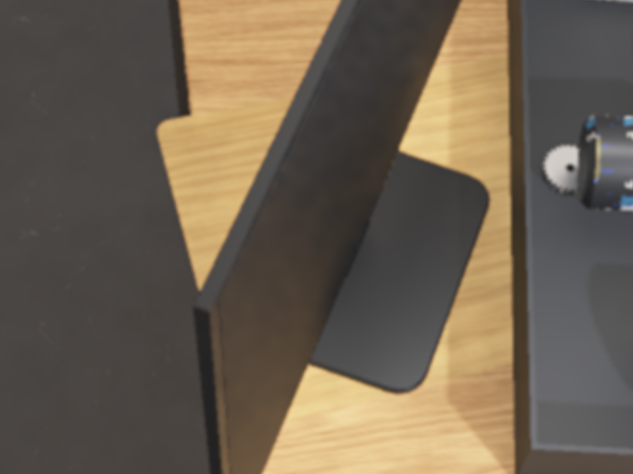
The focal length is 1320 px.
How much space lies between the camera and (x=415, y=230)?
3.697ft

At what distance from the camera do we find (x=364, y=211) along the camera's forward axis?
0.980 m

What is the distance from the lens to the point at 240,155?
1169 mm

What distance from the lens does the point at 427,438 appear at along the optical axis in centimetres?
104.4
